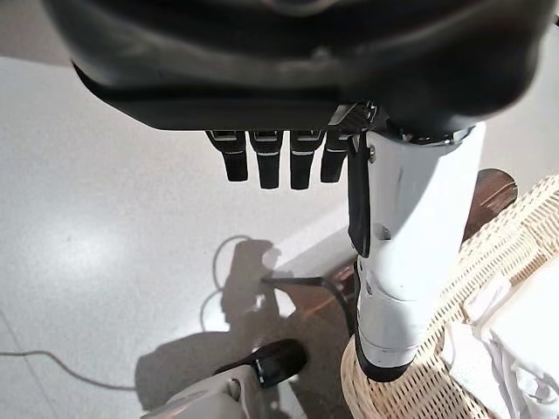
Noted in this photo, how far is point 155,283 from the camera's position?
551 mm

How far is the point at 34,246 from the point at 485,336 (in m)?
0.723

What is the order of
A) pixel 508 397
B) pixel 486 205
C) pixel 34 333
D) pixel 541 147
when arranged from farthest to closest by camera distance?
pixel 541 147, pixel 34 333, pixel 486 205, pixel 508 397

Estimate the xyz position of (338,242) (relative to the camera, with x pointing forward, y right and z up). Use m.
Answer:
(0.608, 0.108, -0.079)

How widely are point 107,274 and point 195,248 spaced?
16.5cm

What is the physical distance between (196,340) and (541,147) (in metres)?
0.886

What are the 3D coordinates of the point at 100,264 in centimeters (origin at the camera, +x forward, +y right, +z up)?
(54.7, -35.8, -11.5)

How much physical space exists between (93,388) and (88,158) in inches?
17.18

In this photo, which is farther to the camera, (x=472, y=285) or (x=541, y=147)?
(x=541, y=147)

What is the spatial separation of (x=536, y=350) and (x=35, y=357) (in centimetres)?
71.4

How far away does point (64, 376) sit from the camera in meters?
0.490

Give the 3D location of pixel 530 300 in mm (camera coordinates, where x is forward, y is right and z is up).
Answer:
(292, 248, -98)

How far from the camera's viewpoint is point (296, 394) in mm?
542

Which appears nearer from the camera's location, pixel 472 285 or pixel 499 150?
pixel 472 285

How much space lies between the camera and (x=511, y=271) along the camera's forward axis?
0.329 meters

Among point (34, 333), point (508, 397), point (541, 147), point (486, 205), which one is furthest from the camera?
point (541, 147)

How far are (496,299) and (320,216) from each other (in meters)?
0.356

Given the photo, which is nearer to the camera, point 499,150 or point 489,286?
point 489,286

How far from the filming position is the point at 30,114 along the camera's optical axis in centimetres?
60.9

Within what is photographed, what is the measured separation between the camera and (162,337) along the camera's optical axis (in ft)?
1.733

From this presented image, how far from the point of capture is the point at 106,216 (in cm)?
57.1

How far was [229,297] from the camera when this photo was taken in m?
0.564

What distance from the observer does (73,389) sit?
488mm
